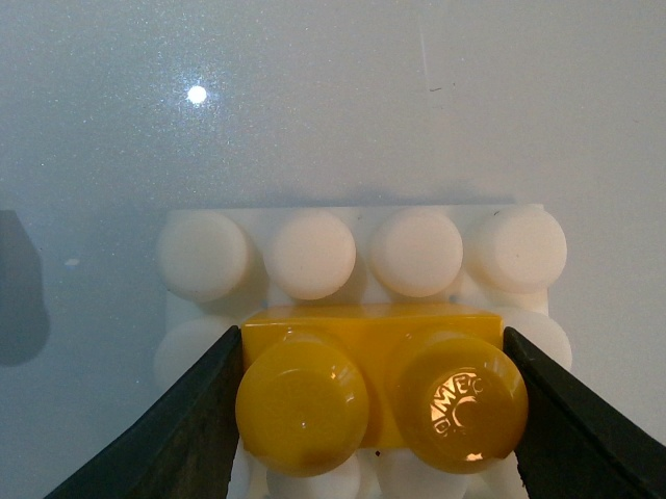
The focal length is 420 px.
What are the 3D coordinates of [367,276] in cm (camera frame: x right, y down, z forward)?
(1.0, 0.6, 11.8)

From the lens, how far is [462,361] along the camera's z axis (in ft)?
0.254

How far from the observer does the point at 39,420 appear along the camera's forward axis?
0.436 feet

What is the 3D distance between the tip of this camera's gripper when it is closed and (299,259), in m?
0.027

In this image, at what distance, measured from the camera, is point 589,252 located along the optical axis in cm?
13.6

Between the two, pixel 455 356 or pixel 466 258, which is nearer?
pixel 455 356

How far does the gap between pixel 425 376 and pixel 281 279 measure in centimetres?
4.5

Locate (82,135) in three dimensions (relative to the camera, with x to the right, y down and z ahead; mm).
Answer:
(-82, -39, 135)

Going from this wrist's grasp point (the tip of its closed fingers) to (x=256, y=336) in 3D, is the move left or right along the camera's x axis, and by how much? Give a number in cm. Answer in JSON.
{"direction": "left", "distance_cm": 2.6}

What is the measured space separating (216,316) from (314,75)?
3.27 inches

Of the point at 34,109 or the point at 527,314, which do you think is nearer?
the point at 527,314

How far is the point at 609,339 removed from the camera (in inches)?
5.35

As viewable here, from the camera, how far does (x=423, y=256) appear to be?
10.8 centimetres

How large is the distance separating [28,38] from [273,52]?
0.080m

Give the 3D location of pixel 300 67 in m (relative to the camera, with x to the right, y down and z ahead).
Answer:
(-0.011, -0.062, 0.136)

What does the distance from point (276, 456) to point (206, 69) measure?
11.9 cm

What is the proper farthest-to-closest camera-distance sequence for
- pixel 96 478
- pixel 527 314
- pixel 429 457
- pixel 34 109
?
pixel 34 109, pixel 527 314, pixel 429 457, pixel 96 478

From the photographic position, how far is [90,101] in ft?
0.443

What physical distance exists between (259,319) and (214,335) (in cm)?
2.4

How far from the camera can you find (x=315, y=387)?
0.076m

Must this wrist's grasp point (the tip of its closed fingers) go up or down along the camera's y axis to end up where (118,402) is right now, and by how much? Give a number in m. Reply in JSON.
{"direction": "down", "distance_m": 0.026}

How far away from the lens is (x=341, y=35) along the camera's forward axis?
136 mm

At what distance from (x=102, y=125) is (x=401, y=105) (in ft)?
0.322

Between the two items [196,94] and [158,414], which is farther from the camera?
[196,94]

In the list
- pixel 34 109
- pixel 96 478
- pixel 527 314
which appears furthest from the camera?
pixel 34 109

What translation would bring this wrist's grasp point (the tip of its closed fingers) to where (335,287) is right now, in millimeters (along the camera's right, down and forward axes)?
(-8, -13, 5)

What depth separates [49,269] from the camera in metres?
0.134
